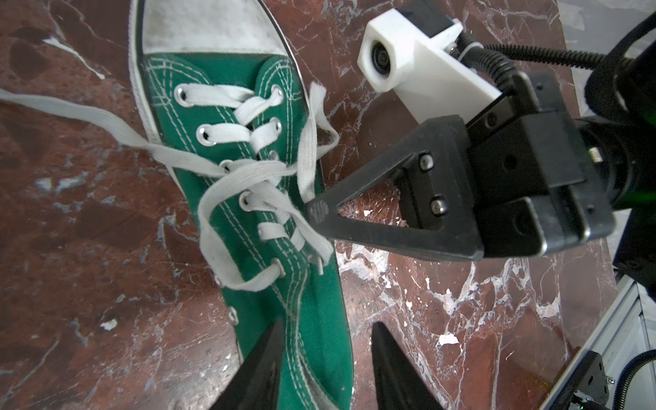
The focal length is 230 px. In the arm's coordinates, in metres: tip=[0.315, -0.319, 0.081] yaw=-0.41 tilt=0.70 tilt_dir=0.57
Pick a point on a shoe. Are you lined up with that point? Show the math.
Shoe: at (319, 291)
Going straight down, the gripper lands at: (300, 313)
Error right in the picture ≈ 0.014 m
Error up in the picture ≈ 0.007 m
Picture right, in the arm's axes = (cos(yaw), sin(yaw)) = (cos(-0.41), sin(-0.41)) = (0.917, -0.399)
Picture up, in the arm's axes = (-sin(yaw), cos(yaw)) = (0.399, 0.917)
Move = error right * picture right + error up * picture up = 0.014 * (0.917, -0.399) + 0.007 * (0.399, 0.917) = (0.016, 0.001) m
New position = tip + move = (0.315, -0.319) + (0.016, 0.001) = (0.331, -0.318) m
Distance to move = sqrt(0.016^2 + 0.001^2) = 0.016 m
Lined up (within 0.02 m)? 0.016 < 0.02, so yes
